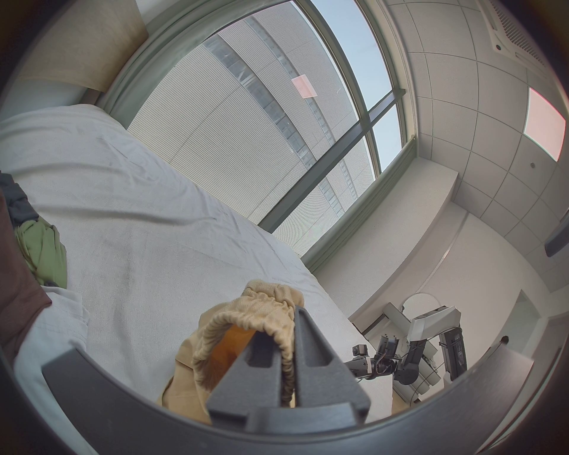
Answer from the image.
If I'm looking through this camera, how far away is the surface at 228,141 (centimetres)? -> Somewhere near 97.9 centimetres.
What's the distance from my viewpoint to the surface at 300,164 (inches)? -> That's 54.7 inches.
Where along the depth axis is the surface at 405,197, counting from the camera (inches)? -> The surface at 405,197 sits about 72.8 inches away.
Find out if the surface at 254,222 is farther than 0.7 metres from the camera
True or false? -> True.
